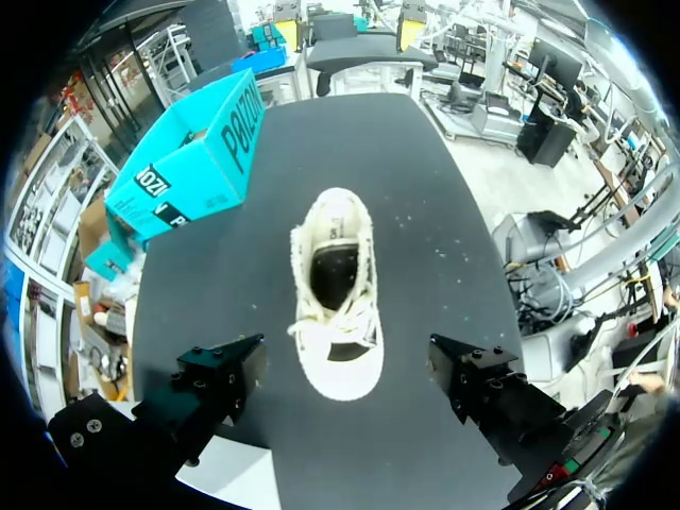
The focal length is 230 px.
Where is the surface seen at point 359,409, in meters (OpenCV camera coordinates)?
(0.016, 0.179, 0.228)

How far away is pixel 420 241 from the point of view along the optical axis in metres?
0.318

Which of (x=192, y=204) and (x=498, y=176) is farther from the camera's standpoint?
(x=498, y=176)

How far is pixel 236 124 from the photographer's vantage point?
33.5cm

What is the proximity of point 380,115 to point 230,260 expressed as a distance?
1.571ft

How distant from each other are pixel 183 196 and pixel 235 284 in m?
0.187

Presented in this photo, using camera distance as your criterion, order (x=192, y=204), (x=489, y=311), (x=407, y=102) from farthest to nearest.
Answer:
(x=407, y=102) → (x=192, y=204) → (x=489, y=311)

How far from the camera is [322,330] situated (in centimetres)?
18.6

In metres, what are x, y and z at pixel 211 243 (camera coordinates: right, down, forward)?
(-0.228, -0.029, 0.333)

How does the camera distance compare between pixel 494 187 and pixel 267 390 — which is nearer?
pixel 267 390

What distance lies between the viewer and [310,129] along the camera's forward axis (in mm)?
452

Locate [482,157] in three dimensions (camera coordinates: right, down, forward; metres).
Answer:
(1.139, -0.861, 1.474)

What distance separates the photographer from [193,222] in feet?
1.167

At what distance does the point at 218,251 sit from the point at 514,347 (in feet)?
1.598

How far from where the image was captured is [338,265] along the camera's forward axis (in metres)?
0.220

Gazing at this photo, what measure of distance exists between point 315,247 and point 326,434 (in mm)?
231

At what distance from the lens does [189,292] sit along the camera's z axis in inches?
11.73

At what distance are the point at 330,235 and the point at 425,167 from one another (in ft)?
0.798

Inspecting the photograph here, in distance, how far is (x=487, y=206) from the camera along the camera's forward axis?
1.252m

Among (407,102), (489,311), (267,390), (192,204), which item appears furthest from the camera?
(407,102)

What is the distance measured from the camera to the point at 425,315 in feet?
0.898

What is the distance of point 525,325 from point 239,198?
1.216 meters

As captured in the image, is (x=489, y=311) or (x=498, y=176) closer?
(x=489, y=311)
